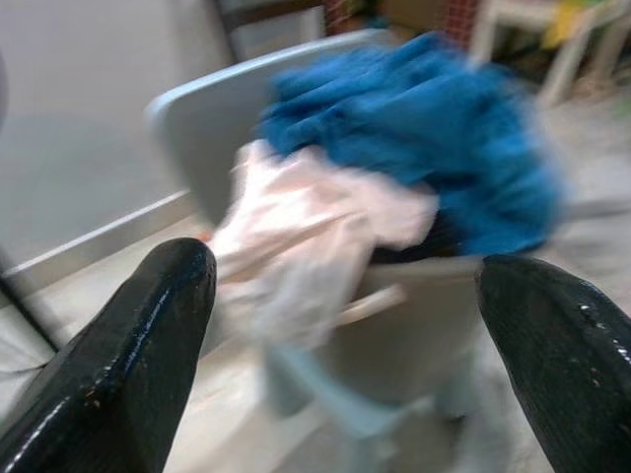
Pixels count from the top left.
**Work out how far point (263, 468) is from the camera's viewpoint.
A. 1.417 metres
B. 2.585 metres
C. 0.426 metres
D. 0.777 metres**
D. 0.777 metres

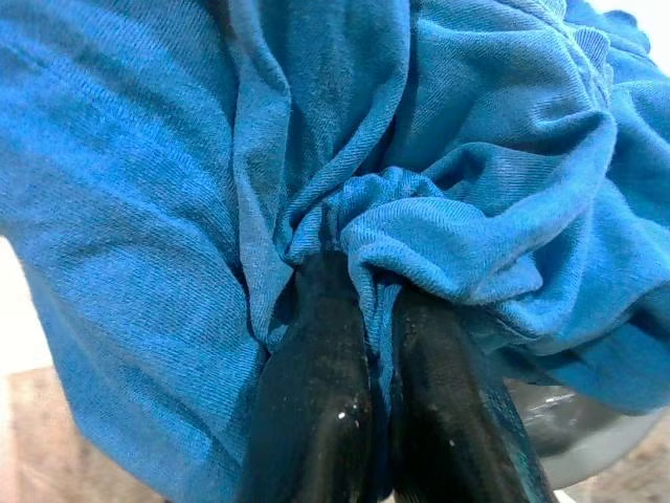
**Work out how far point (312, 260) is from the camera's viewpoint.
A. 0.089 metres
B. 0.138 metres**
A. 0.089 metres

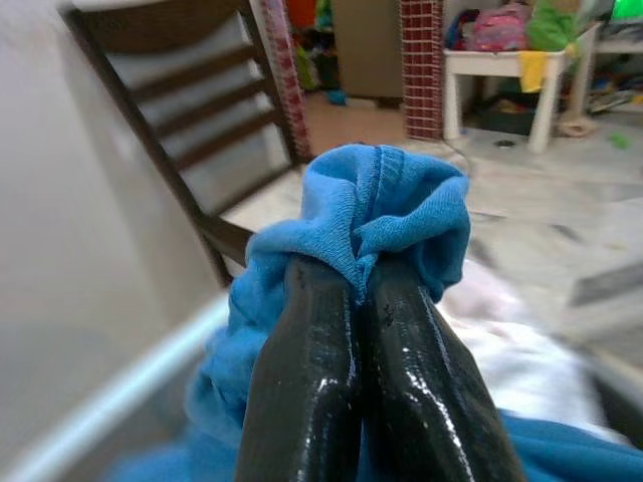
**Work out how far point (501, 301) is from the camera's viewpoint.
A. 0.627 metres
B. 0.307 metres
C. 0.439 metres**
B. 0.307 metres

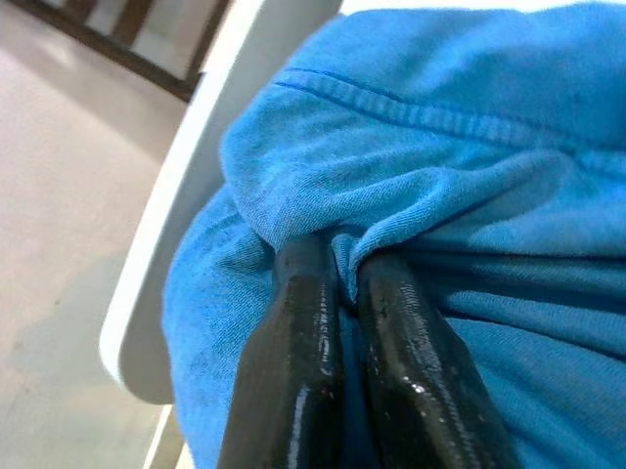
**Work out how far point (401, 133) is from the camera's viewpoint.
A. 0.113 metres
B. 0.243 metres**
A. 0.113 metres

